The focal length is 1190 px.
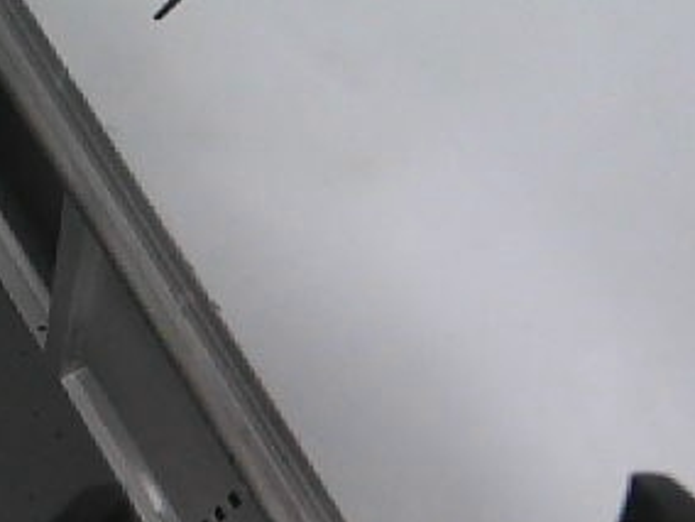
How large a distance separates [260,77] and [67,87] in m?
0.07

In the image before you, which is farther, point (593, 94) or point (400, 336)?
point (400, 336)

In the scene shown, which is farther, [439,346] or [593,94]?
[439,346]

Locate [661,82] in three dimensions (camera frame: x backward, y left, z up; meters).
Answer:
(-0.269, -0.071, 0.040)

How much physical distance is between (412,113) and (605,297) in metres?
0.07

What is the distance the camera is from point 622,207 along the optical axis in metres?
0.28

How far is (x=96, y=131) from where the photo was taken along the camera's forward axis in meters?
0.34

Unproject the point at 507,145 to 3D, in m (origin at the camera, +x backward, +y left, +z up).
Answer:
(-0.288, -0.039, 0.028)

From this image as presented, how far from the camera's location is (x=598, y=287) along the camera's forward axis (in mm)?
282

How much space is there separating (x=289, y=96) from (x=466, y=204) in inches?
2.24

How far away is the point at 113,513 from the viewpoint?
4.14 inches

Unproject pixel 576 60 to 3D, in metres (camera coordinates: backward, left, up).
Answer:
(-0.278, -0.054, 0.047)

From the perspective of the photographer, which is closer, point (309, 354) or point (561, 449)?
point (561, 449)

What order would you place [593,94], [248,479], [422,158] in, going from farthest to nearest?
[248,479], [422,158], [593,94]

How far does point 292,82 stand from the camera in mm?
314

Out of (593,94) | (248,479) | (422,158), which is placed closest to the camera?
(593,94)

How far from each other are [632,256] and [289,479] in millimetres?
113

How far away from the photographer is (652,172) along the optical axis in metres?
0.27

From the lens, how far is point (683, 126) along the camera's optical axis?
268 mm

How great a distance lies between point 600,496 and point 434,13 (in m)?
0.12

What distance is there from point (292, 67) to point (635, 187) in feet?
0.32

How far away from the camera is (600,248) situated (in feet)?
0.92

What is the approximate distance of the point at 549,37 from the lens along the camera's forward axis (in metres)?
0.28
